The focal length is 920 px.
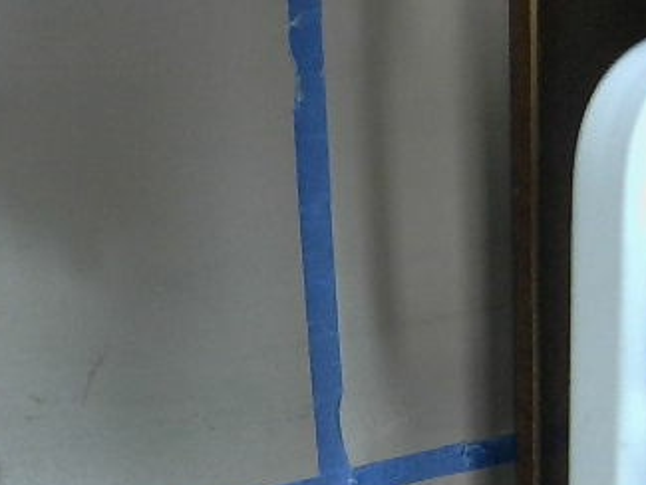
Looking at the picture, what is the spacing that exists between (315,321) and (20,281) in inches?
3.46

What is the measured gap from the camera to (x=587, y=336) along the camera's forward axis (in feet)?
0.488

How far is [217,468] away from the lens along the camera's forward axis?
0.285m

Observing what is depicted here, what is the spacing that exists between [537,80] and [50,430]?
0.174m

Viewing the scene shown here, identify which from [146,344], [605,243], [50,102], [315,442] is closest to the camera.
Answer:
[605,243]

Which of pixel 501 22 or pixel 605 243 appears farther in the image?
pixel 501 22

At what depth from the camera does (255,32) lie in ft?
0.846

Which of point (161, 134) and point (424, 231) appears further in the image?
point (424, 231)

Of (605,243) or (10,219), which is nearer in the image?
(605,243)

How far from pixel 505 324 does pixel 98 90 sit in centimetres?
15.0

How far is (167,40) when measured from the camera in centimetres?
25.1

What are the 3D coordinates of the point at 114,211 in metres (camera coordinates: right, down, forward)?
(-0.059, -0.009, 0.257)

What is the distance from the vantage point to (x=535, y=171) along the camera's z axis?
10.97 inches

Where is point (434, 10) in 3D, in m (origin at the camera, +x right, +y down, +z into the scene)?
(0.033, -0.069, 0.273)

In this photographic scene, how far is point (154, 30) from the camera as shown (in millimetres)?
249

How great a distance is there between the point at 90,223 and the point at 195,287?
0.036 meters

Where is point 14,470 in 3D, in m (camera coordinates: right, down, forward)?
(-0.089, 0.066, 0.265)

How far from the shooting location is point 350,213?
0.916 feet

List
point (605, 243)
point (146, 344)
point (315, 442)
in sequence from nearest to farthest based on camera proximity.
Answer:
point (605, 243)
point (146, 344)
point (315, 442)

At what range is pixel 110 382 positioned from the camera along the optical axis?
26.8 centimetres

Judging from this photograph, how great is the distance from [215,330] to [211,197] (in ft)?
0.132

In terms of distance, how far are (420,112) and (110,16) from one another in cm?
9.6

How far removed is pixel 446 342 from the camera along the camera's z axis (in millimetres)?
299
